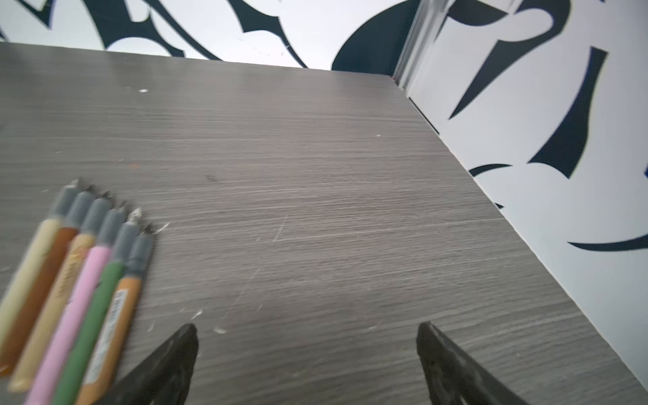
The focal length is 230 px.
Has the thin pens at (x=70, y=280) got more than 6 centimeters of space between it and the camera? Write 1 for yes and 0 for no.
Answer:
1
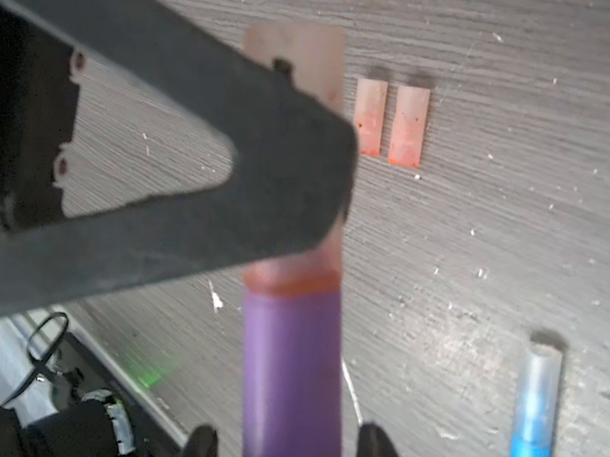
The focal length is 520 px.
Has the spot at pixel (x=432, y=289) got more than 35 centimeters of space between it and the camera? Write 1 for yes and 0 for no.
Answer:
0
